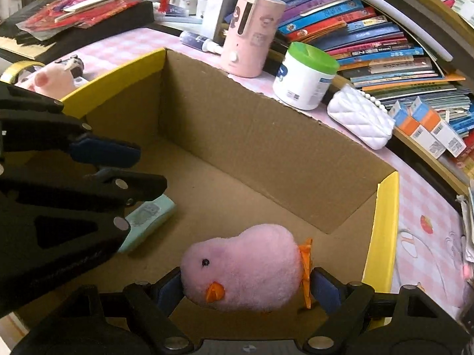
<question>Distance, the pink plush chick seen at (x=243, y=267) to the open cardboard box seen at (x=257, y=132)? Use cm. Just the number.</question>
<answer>13.9</answer>
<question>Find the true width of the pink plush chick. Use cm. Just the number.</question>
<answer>3.8</answer>
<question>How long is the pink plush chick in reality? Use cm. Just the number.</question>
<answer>6.1</answer>
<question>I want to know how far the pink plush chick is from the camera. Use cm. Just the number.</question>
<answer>11.5</answer>
